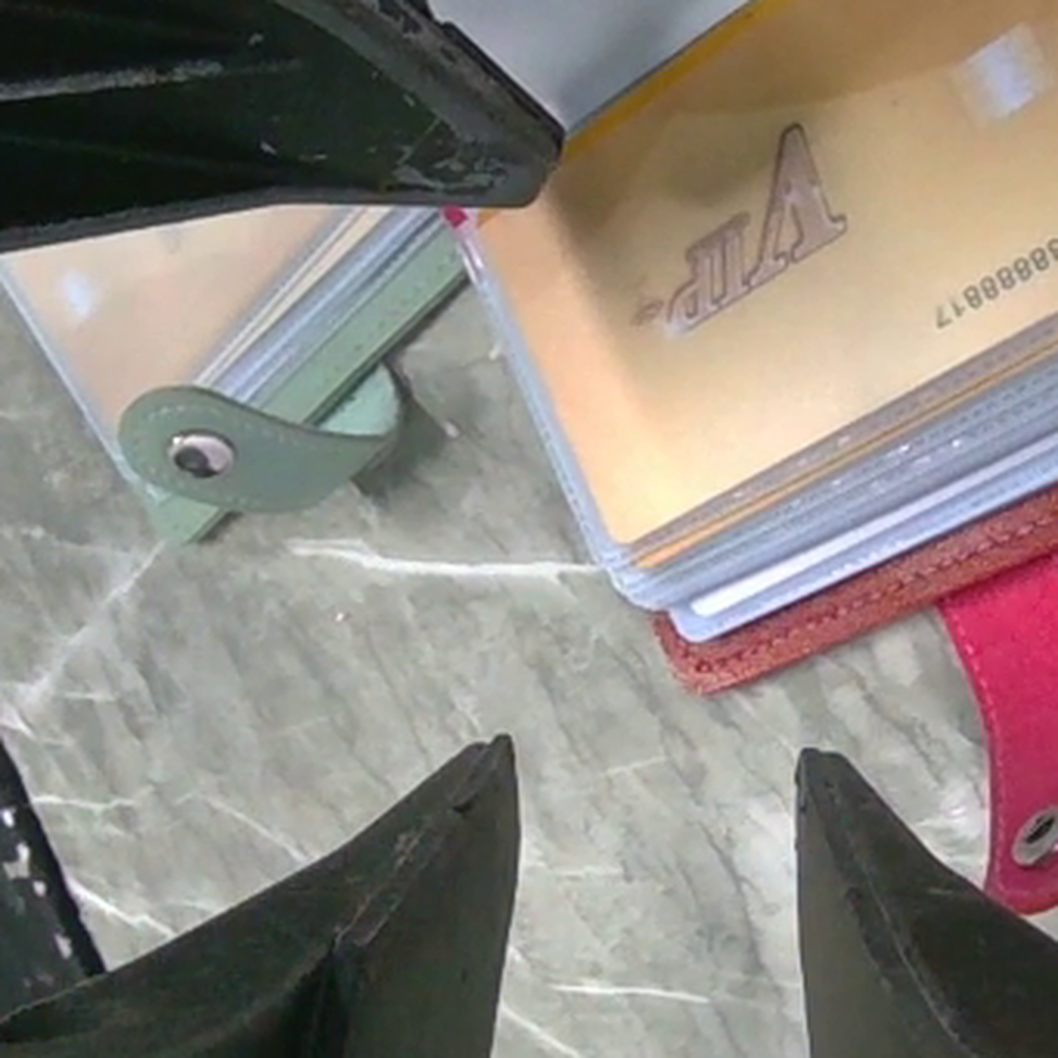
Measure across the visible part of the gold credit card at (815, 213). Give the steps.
True size ≈ 5.7 cm
Edge pixels: (718, 28), (923, 418)
Size in pixels = √((923 − 718)² + (418 − 28)²) = 441 px
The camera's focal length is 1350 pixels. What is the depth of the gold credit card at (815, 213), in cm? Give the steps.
Depth = focal length × true size ÷ size in pixels = 1350 × 5.7 ÷ 441 = 17.4 cm
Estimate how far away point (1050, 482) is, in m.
0.176
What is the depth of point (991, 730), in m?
0.188
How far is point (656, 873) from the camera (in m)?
0.229
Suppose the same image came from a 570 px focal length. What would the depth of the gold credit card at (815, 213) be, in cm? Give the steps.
Depth = focal length × true size ÷ size in pixels = 570 × 5.7 ÷ 441 = 7.4 cm
